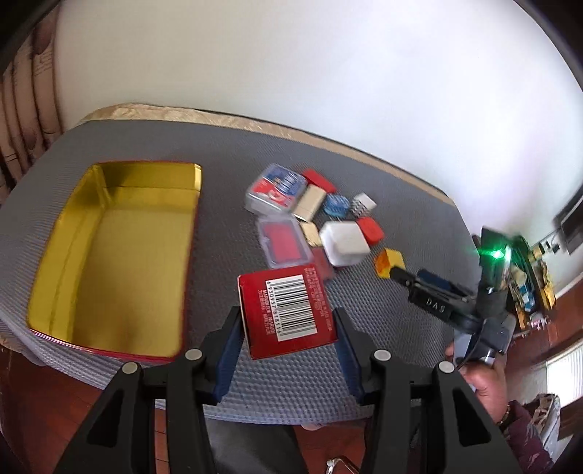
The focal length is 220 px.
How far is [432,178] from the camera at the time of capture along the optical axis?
534 mm

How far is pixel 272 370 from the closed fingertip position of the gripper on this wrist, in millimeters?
112

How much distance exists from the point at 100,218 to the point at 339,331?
32.4 centimetres

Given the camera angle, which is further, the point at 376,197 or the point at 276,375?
the point at 376,197

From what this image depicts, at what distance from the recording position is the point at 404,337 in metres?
0.265

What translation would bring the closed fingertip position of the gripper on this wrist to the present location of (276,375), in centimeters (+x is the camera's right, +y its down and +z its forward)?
(-1.1, 8.9, 7.0)

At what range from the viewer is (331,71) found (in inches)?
14.94

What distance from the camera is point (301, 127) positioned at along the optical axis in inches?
20.27

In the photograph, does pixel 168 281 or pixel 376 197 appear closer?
pixel 168 281

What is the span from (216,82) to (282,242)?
0.458 metres

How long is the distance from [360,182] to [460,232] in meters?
0.341

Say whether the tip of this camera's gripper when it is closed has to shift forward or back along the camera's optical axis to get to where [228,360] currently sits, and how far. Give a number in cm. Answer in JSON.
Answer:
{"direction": "back", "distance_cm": 4.8}

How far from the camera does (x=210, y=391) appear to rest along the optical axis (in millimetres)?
64

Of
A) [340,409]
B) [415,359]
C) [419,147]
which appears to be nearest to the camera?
[340,409]

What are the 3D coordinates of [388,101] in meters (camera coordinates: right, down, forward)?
(0.240, -0.358, 0.403)

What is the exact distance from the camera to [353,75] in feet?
1.236

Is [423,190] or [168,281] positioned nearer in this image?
[168,281]

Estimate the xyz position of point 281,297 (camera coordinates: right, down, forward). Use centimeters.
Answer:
(-0.3, 2.2, 11.0)

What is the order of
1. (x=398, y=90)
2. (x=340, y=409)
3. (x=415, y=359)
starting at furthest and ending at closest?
1. (x=398, y=90)
2. (x=415, y=359)
3. (x=340, y=409)

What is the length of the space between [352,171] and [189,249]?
0.379 m

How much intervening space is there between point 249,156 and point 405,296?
35.9 cm

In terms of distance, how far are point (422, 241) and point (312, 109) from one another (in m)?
0.402

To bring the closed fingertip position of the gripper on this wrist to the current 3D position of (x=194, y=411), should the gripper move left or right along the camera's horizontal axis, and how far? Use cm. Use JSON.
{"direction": "left", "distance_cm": 2.7}

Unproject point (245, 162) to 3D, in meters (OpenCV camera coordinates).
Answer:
(-0.075, -0.159, 0.369)

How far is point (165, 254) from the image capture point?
23.7 centimetres

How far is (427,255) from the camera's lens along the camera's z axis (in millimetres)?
372

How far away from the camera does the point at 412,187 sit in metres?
0.509
